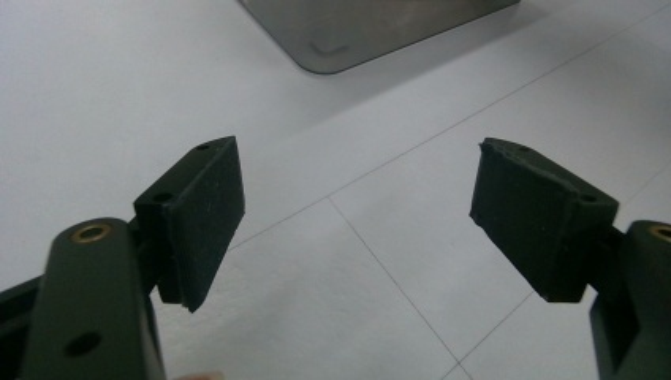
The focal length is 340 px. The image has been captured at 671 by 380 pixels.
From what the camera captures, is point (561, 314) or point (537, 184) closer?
point (537, 184)

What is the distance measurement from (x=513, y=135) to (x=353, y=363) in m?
0.164

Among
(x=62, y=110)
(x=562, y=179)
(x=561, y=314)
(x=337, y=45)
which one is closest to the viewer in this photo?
(x=562, y=179)

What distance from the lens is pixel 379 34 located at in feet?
0.823

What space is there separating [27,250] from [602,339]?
20.1 centimetres

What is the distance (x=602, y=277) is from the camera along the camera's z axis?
0.075 metres

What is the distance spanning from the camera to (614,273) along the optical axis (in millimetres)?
72

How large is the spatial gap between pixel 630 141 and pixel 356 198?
7.38 inches

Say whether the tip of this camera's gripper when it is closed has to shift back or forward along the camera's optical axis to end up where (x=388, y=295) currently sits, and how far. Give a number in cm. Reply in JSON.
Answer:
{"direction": "forward", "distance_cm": 4.3}

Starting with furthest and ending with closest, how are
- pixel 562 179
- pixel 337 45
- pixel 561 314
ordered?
pixel 337 45 > pixel 561 314 > pixel 562 179

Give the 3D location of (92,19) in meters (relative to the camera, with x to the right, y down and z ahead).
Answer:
(-0.165, -0.116, 0.232)

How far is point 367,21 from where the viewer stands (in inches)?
10.17

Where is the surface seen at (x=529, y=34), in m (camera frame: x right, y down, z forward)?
(0.156, -0.125, 0.273)

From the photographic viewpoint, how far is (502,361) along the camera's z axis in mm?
141

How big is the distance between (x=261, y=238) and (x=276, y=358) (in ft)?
0.170

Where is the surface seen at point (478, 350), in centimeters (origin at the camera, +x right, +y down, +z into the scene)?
(6.0, 6.7, 14.2)

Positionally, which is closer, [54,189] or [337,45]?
[54,189]

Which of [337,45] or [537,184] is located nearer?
[537,184]

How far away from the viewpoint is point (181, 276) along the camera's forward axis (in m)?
0.078

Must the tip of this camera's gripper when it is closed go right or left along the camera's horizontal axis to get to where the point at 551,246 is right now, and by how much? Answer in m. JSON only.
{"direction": "right", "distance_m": 0.046}

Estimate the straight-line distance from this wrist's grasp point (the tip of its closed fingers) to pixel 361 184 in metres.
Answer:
0.074

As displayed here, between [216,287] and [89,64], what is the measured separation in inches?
6.60

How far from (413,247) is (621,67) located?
24.1cm

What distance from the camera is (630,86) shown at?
0.251 meters

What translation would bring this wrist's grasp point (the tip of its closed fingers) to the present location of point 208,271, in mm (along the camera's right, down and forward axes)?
(-37, 25, -21)

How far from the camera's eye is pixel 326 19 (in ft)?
0.837

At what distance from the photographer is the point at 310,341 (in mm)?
138
